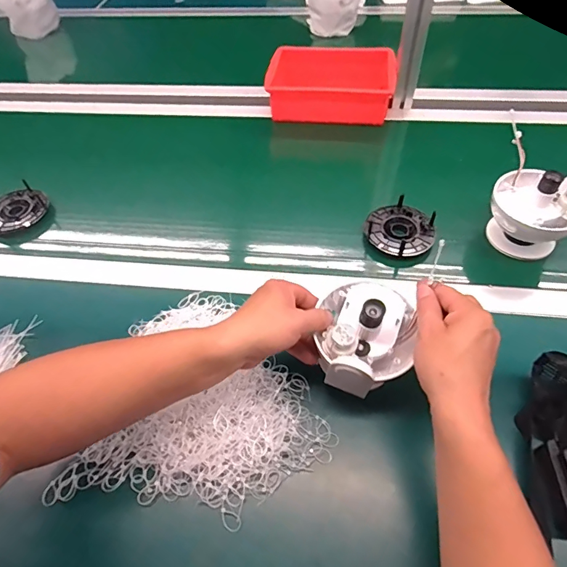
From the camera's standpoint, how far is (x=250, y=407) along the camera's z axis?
44.4 centimetres

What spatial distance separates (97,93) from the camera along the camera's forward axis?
92.4 centimetres

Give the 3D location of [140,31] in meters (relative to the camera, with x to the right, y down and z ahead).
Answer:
(-0.421, -0.744, 1.204)

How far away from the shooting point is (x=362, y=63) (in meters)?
0.817

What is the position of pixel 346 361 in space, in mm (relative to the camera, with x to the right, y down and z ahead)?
(62, 77, 402)

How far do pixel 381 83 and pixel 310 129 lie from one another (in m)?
0.161

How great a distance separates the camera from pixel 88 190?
0.949 meters

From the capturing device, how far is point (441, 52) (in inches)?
58.30

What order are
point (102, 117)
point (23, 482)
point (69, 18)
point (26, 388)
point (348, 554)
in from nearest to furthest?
1. point (26, 388)
2. point (348, 554)
3. point (23, 482)
4. point (102, 117)
5. point (69, 18)

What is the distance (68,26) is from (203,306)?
3.580 feet

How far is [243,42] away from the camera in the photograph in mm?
1193

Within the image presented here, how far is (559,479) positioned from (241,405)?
1.024 feet

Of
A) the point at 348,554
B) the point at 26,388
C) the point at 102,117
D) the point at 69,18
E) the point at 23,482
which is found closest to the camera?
the point at 26,388

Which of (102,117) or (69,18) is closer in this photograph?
(102,117)

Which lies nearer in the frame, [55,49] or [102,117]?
[102,117]

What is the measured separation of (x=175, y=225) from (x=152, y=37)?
0.633m

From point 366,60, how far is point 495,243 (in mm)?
465

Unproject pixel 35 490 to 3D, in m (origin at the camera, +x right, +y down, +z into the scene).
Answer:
(-0.256, 0.214, 0.421)

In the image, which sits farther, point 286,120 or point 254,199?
point 254,199

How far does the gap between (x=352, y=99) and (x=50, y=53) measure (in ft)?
3.121

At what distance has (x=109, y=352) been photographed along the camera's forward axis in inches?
14.15

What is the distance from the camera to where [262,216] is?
1.017 meters

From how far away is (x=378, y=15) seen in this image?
113.1 centimetres
